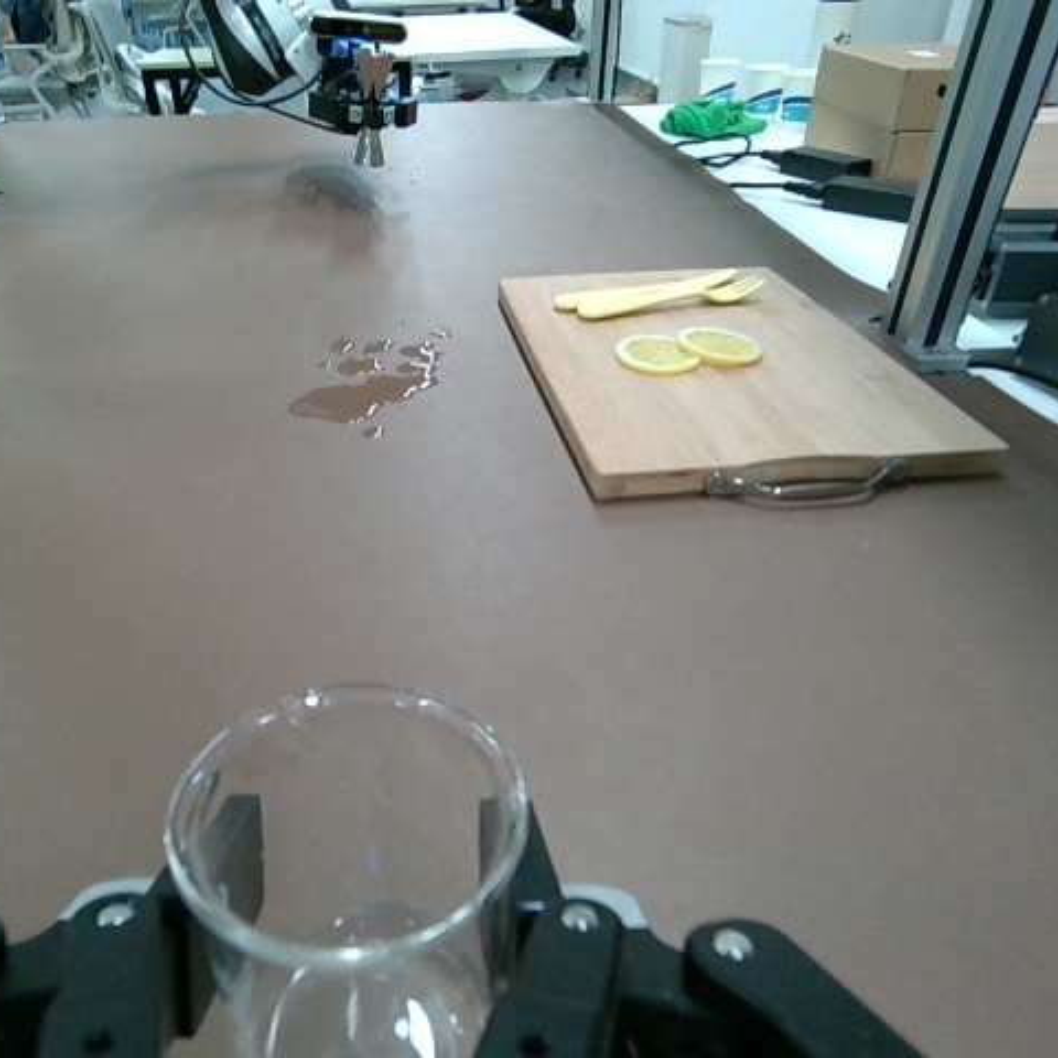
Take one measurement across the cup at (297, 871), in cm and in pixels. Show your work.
Physical size ~ 5.0 cm
Endpoints: (170, 871), (514, 871)
Size in pixels = 514 - 170 = 344 px
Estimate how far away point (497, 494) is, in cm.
47.3
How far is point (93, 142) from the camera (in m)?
1.39
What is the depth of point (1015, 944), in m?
0.26
